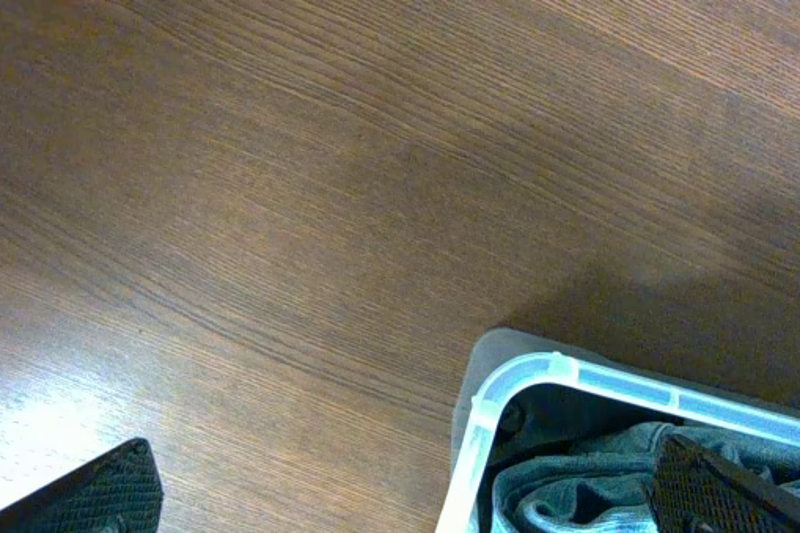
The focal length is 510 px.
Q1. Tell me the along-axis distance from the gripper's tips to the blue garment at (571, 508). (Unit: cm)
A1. 7.9 centimetres

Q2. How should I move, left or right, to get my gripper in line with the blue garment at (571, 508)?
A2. Right

